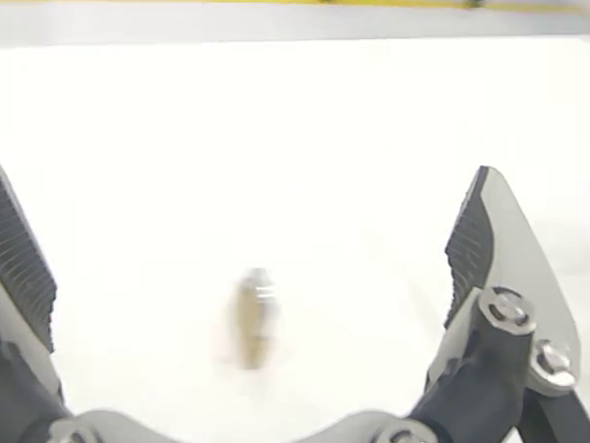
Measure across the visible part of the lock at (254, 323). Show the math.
True span ≈ 6.3 cm
Edges: (254, 268), (254, 369)
Apparent span = 369 - 268 = 101 px
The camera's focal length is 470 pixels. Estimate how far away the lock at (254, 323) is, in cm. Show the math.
Distance = focal length × true span / apparent span = 470 × 6.3 / 101 = 29.3 cm
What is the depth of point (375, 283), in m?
0.350
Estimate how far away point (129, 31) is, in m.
1.971
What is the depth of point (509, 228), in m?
0.100
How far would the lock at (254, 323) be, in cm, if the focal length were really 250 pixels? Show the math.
Distance = focal length × true span / apparent span = 250 × 6.3 / 101 = 15.6 cm
